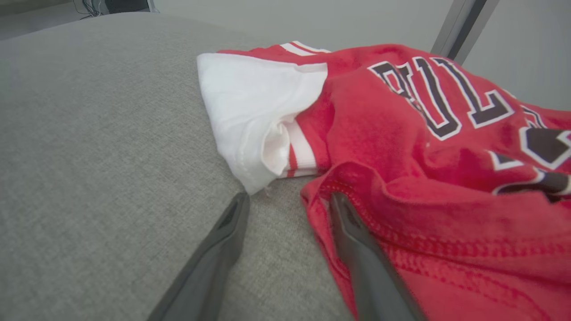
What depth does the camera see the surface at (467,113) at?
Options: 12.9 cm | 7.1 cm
12.9 cm
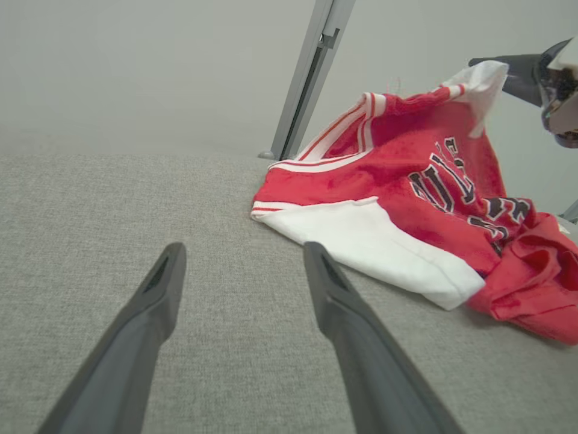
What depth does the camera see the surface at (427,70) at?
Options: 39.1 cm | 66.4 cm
66.4 cm
